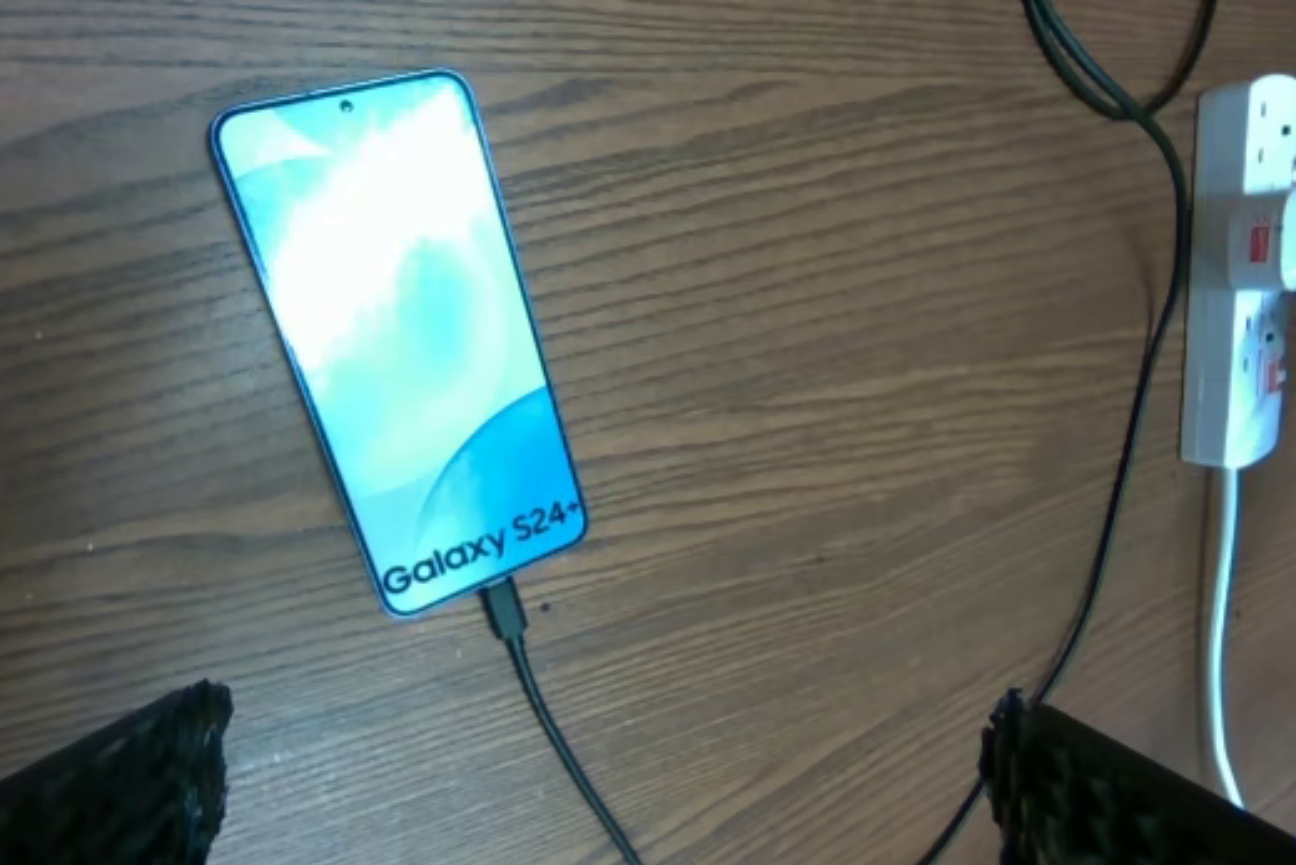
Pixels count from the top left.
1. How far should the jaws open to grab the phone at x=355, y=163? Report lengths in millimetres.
It measures about 74 millimetres.
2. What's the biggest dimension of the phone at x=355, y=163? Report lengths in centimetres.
Looks like 16 centimetres.
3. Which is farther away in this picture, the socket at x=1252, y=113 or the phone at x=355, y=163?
The socket is further.
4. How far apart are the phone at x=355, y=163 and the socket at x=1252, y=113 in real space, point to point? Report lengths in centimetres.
~44 centimetres
